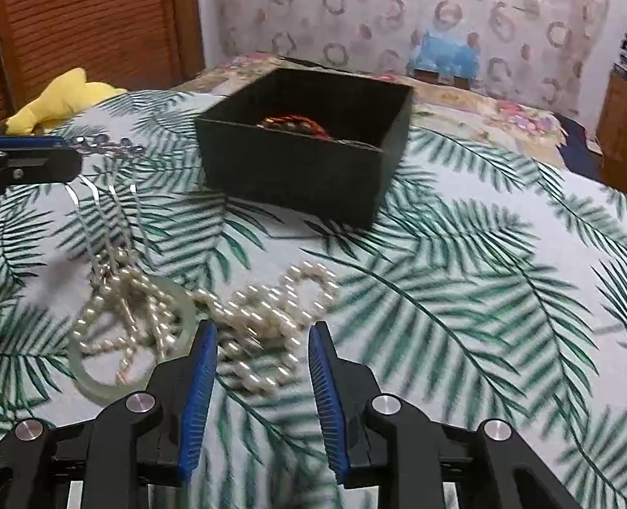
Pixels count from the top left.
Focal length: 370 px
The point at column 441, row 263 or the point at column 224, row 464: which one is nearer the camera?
point at column 224, row 464

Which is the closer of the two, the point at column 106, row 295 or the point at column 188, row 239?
point at column 106, row 295

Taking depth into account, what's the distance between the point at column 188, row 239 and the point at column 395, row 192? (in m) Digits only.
0.148

